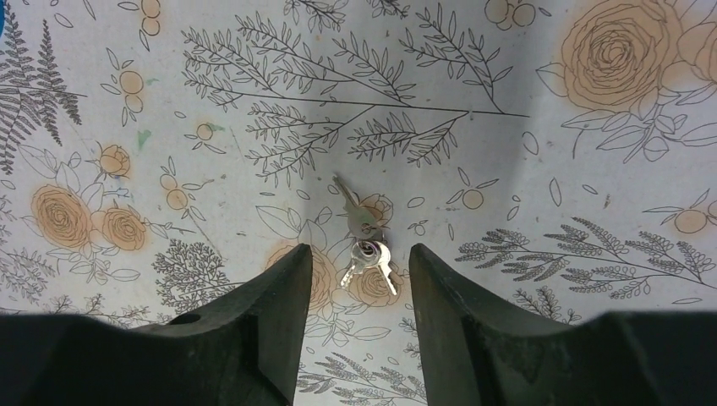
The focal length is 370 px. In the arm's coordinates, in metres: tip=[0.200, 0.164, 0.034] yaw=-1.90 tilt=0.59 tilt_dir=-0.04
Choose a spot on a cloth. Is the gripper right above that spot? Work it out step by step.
Cloth: at (507, 169)
Going straight down, the gripper lands at: (372, 225)
Gap right in the picture ≈ 0.060 m
Gap up in the picture ≈ 0.030 m
Picture right, in the arm's axes = (cos(yaw), sin(yaw)) = (cos(-1.90), sin(-1.90)) = (-0.323, -0.946)
Picture up, in the arm's axes = (-sin(yaw), cos(yaw)) = (0.946, -0.323)
Move = gap right × picture right + gap up × picture up = 0.060 × (-0.323, -0.946) + 0.030 × (0.946, -0.323) = (0.009, -0.066) m
Target = tip + move = (0.200, 0.164) + (0.009, -0.066) = (0.209, 0.098) m
Length of the move = √(0.009² + (-0.066)²) = 0.067 m
Lined up (within 0.02 m)? 0.067 ≥ 0.02, so no
